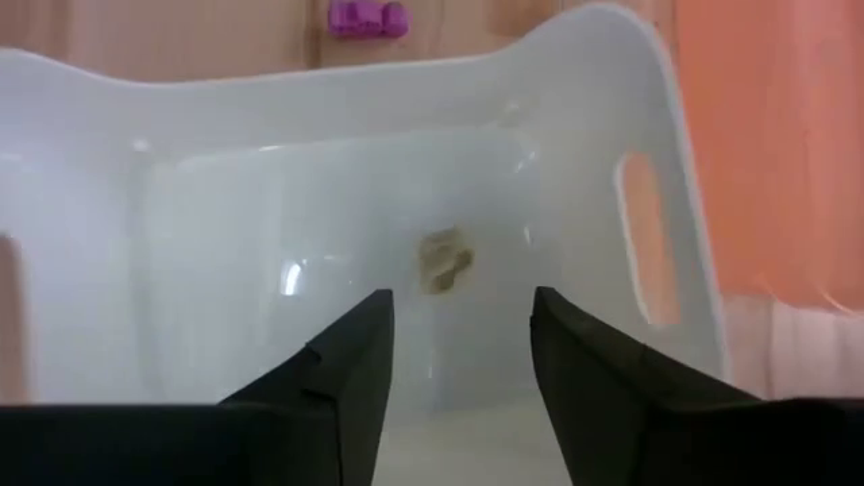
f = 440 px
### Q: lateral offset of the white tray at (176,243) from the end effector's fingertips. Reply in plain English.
The left-right offset of the white tray at (176,243) with respect to the end effector is 113 millimeters to the left.

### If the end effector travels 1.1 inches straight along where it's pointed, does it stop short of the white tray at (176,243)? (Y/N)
Y.

